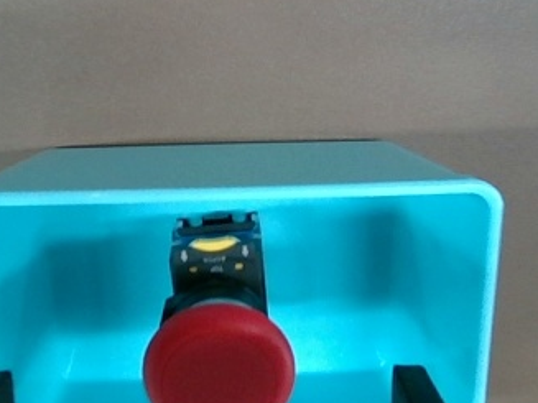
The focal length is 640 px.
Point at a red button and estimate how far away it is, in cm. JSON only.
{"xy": [217, 364], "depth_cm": 15.5}
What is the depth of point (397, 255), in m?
0.232
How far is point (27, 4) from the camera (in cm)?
21.1
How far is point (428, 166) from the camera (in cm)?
18.3
